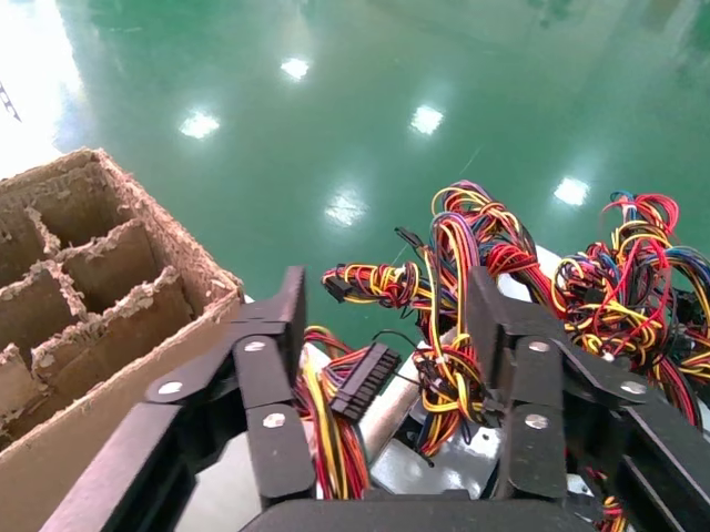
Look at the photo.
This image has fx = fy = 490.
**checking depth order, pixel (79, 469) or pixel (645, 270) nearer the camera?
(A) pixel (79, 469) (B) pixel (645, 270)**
B

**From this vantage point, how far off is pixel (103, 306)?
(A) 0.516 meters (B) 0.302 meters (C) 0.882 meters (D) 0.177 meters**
A

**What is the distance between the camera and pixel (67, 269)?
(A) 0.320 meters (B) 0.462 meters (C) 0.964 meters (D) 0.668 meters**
B

